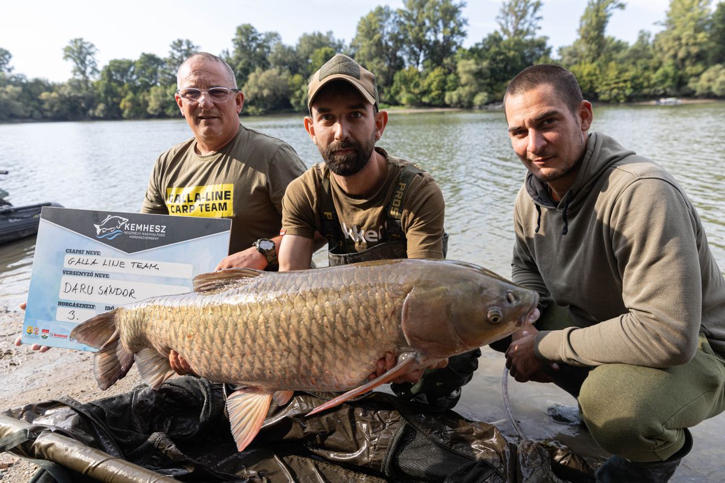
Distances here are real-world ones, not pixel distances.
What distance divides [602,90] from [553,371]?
6364 cm

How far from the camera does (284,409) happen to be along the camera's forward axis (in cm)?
236

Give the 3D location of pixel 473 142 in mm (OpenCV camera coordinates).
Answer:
(5184, -4594, 21219)

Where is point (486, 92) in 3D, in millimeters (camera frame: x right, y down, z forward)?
(16191, -19500, 59500)

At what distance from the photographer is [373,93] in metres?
2.51

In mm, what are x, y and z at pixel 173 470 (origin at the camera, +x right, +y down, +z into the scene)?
(-815, 987, 1964)

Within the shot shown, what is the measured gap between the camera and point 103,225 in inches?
115

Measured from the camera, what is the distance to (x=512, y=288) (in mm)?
1658

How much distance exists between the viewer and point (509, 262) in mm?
6449

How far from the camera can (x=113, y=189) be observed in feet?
44.8

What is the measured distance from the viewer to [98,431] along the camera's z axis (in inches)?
79.1

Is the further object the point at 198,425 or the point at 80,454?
the point at 198,425

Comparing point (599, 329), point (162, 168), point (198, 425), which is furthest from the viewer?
point (162, 168)

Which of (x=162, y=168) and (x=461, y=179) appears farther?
(x=461, y=179)

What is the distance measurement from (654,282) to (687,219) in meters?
0.28

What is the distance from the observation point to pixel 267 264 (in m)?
2.96

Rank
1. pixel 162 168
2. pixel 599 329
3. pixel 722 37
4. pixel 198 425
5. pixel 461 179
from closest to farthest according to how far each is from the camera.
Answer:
1. pixel 599 329
2. pixel 198 425
3. pixel 162 168
4. pixel 461 179
5. pixel 722 37

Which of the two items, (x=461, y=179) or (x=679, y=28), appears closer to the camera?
(x=461, y=179)

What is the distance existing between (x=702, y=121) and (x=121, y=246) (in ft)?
103

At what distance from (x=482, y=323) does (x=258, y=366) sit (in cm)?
90

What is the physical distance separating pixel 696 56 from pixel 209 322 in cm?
7612

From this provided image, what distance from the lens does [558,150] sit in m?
2.16

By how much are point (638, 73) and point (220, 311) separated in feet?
220
